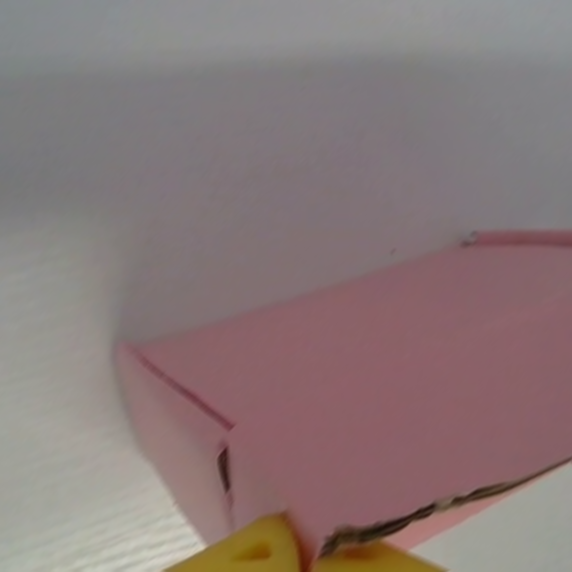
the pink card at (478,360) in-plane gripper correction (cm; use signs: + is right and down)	(3.2, -1.4)
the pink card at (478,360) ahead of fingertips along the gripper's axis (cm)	3.6
